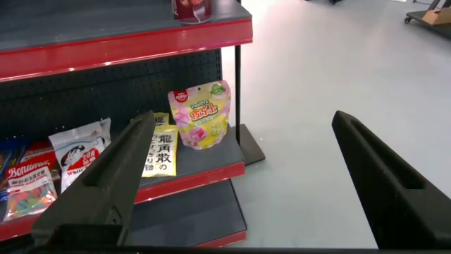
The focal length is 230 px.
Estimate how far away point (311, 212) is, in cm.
112.8
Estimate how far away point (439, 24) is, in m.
2.449
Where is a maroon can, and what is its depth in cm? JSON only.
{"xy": [192, 10], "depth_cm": 36.2}
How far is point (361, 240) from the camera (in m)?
1.053
